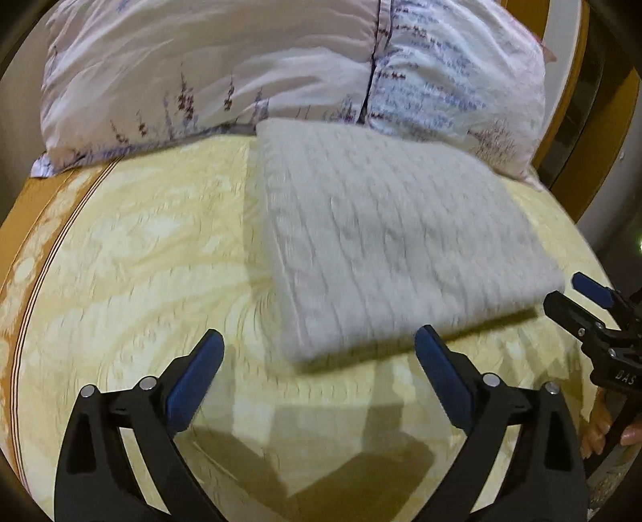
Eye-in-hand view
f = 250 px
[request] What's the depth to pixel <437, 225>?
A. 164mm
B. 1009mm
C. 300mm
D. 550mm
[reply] A. 164mm
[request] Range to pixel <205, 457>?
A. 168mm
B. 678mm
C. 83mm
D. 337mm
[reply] C. 83mm
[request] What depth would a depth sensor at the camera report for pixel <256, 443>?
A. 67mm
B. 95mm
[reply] B. 95mm
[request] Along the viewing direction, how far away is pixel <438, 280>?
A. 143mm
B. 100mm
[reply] A. 143mm
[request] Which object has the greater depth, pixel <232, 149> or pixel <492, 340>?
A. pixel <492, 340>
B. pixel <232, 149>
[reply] B. pixel <232, 149>
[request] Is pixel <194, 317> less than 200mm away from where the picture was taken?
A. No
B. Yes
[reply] B. Yes
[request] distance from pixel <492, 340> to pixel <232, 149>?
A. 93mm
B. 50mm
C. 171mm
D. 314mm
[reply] D. 314mm
